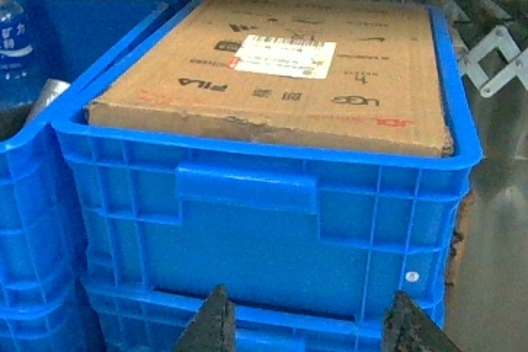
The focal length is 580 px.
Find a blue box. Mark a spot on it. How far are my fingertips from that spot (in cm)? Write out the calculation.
Where the fingertips would meet: at (303, 308), depth ≈ 10.1 cm
Blue box: at (320, 232), depth ≈ 43.5 cm
Ahead = object depth - fingertip depth = 43.5 - 10.1 = 33.4 cm
Right of the fingertips ≈ 4.2 cm
Down from the fingertips ≈ 1.8 cm
Straight-line distance = sqrt(ahead^2 + right^2 + down^2) = sqrt(33.4^2 + 4.2^2 + 1.8^2) = 33.7 cm
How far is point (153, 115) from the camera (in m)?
0.453
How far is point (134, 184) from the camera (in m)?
0.444
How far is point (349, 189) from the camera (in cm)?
40.7
